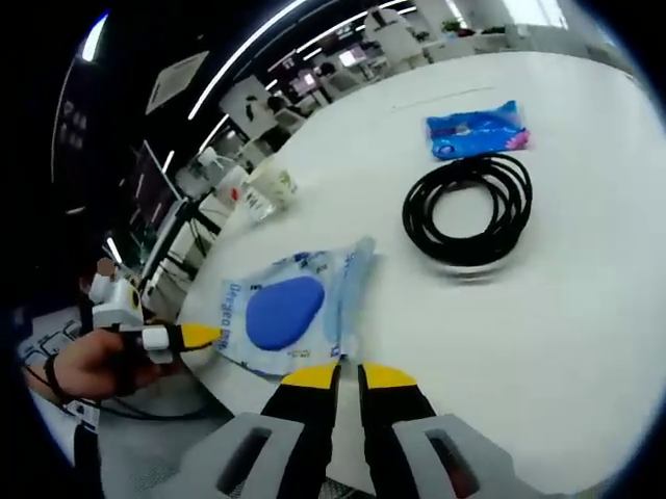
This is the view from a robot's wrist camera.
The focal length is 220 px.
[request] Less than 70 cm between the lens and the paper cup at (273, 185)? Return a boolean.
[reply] true
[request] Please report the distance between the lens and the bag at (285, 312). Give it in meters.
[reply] It's 0.195 m away.
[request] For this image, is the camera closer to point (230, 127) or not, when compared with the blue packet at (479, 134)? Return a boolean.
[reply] false
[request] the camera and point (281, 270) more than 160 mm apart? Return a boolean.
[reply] true
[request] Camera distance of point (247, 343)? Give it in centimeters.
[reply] Depth: 21.1 cm.
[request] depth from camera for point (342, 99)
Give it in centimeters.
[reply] Its depth is about 86.7 cm.
